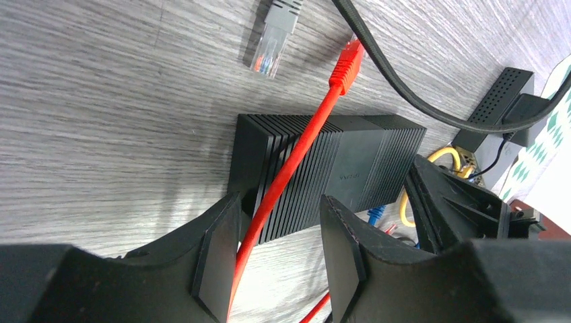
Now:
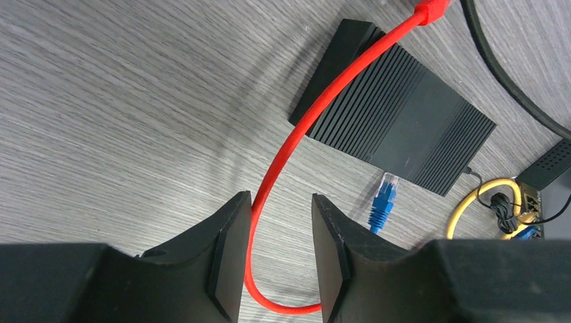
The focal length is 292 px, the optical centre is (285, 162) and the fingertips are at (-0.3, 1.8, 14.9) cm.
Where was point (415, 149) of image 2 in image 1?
[353, 190]
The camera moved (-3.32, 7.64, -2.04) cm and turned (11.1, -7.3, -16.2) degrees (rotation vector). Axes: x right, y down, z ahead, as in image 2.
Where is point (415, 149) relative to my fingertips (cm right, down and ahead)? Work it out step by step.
Match in image 1: (353, 190)
Lens distortion: small
Corrected for the turn = (353, 190) rotated by (-11.1, 7.3, 16.2) degrees = (377, 276)
Parallax in y = 276 − 149 = 127 px
Pixels from centre = 276 − 162 = 114 px
Depth = (focal length × move down − pixels from centre × move ahead) / parallax = (292 × 7.64 − 114 × (-2.04)) / 127 = (2230.88 − (-232.56)) / 127 = 2463.44 / 127 = 19.4 cm
Right of the camera = (x − centre x) × depth / focal length = (415 − 285) × 19.4 / 292 = 8.6 cm
Down from the camera = (y − centre y) × depth / focal length = (149 − 162) × 19.4 / 292 = -0.9 cm
Offset = (right, down, depth) − fingertips = (8.6, -0.9, 19.4) − (-0.3, 1.8, 14.9) = (8.9, -2.7, 4.5) cm
If I closed now, would that point be between the fingertips? no
